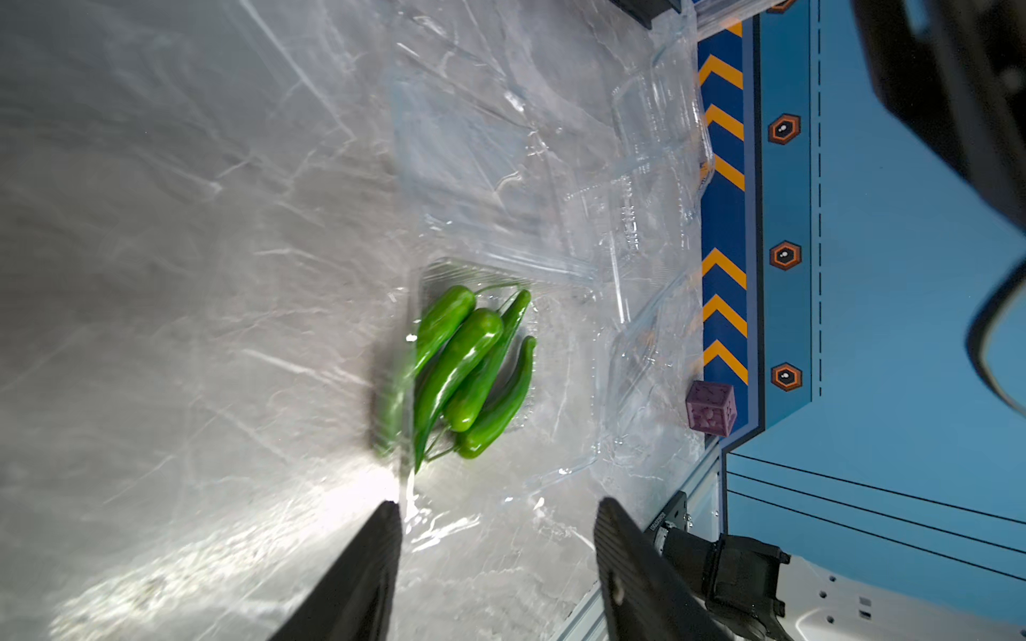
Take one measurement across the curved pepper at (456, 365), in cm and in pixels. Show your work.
Physical span ≈ 8.3 cm
Opposite edges: (414, 436), (490, 310)
Span in pixels = √((490 - 414)² + (436 - 310)²) = 147 px
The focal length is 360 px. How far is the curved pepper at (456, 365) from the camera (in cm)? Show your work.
Distance from the camera = focal length · physical span / span in pixels = 360 · 8.3 / 147 = 20.3 cm
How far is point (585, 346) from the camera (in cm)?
35.7
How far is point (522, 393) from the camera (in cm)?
26.3
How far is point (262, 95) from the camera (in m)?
0.163
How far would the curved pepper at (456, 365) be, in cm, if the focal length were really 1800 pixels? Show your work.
Distance from the camera = focal length · physical span / span in pixels = 1800 · 8.3 / 147 = 101.6 cm
